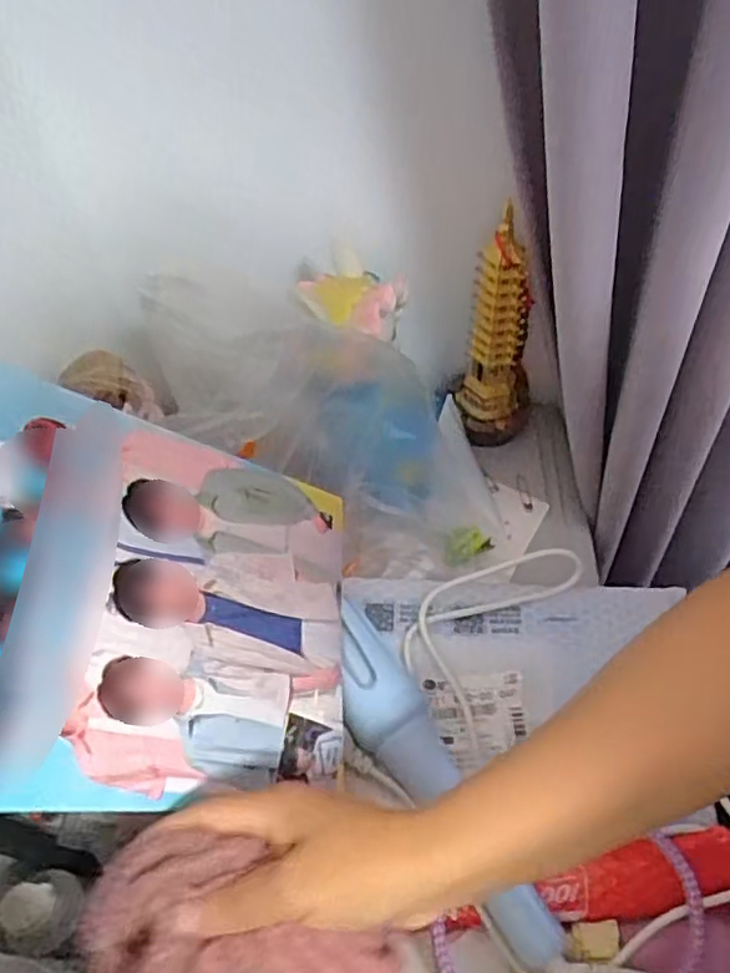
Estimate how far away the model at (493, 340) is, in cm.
62.4
